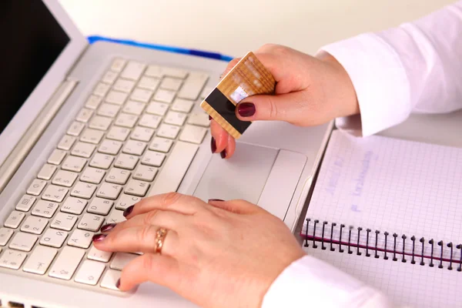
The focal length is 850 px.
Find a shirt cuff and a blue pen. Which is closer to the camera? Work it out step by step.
Shirt cuff: pixel (373, 83), depth ≈ 66.5 cm
Blue pen: pixel (164, 48), depth ≈ 79.8 cm
Compare the depths: 66.5 < 79.8
Closer: shirt cuff
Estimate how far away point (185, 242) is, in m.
0.565
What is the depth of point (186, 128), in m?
0.684
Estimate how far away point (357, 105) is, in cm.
67.1
